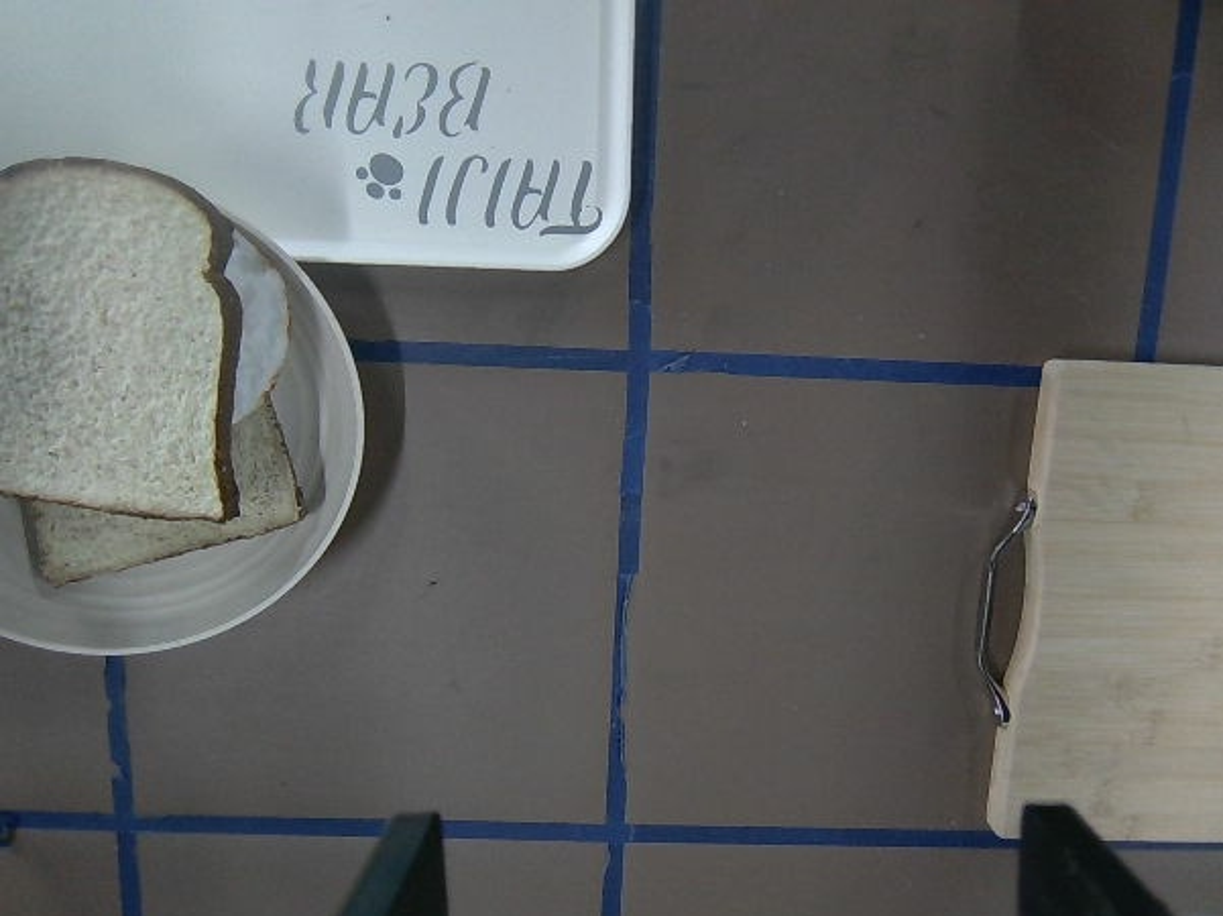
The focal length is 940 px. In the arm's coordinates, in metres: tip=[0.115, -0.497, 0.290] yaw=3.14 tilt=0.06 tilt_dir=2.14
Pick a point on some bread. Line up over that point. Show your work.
Bread: pixel (119, 306)
Spot straight below the gripper: (664, 525)
Error right in the picture ≈ -0.193 m
Error up in the picture ≈ 0.102 m
Picture right, in the arm's axes = (cos(yaw), sin(yaw)) = (cos(3.14), sin(3.14)) = (-1.000, 0.002)
Picture up, in the arm's axes = (-sin(yaw), cos(yaw)) = (-0.002, -1.000)
Move = error right × picture right + error up × picture up = -0.193 × (-1.000, 0.002) + 0.102 × (-0.002, -1.000) = (0.193, -0.102) m
Goal = tip + move = (0.115, -0.497) + (0.193, -0.102) = (0.308, -0.599) m
Distance to move = √(0.193² + (-0.102)²) = 0.218 m
Lined up already (within 0.02 m)? 0.218 ≥ 0.02, so no
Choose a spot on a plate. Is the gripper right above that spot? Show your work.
Plate: pixel (188, 599)
Spot straight below the gripper: (664, 525)
Error right in the picture ≈ -0.221 m
Error up in the picture ≈ -0.026 m
Picture right, in the arm's axes = (cos(yaw), sin(yaw)) = (cos(3.14), sin(3.14)) = (-1.000, 0.002)
Picture up, in the arm's axes = (-sin(yaw), cos(yaw)) = (-0.002, -1.000)
Move = error right × picture right + error up × picture up = -0.221 × (-1.000, 0.002) + (-0.026) × (-0.002, -1.000) = (0.221, 0.026) m
Goal = tip + move = (0.115, -0.497) + (0.221, 0.026) = (0.336, -0.471) m
Distance to move = √(0.221² + 0.026²) = 0.223 m
Lined up (within 0.02 m)? 0.223 ≥ 0.02, so no
